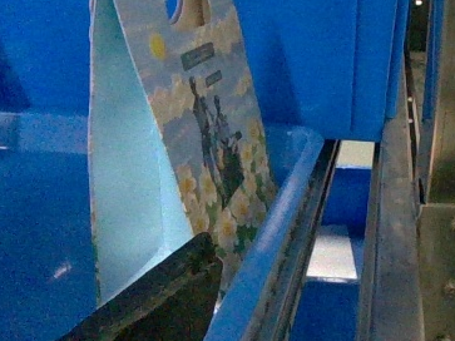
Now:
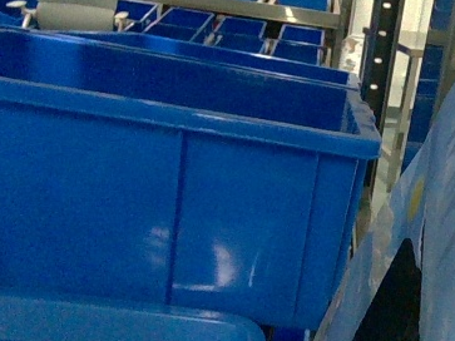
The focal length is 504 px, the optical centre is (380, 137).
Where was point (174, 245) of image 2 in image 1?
hidden
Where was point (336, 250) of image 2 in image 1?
[387, 54]
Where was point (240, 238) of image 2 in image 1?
[290, 48]
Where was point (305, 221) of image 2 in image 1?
[352, 24]
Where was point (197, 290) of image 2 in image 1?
hidden
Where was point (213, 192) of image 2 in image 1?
[259, 0]
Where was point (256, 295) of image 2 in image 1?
[313, 106]
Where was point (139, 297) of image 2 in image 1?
hidden
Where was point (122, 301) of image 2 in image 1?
hidden
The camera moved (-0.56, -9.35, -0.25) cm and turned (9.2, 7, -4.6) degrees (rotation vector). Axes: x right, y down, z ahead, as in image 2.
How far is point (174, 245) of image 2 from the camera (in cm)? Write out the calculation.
Match in image 1: hidden, so can't triangulate
Depth by eye ≈ 38.5 cm
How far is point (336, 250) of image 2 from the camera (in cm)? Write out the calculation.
Match in image 1: (387, 54)
Lens distortion: small
With the camera's turn undone = (387, 54) rotated by (-9.2, -7, 4.6) degrees = (329, 134)
Disparity in y = 134 − 250 = -116 px
Pixels from centre = 134 − 137 = -3 px
Depth = (focal length × move down − pixels from centre × move ahead) ÷ disparity = (504 × (-9.35) − (-3) × (-0.25)) ÷ (-116) = (-4712.4 − 0.75) ÷ (-116) = -4713.15 ÷ (-116) = 40.6 cm
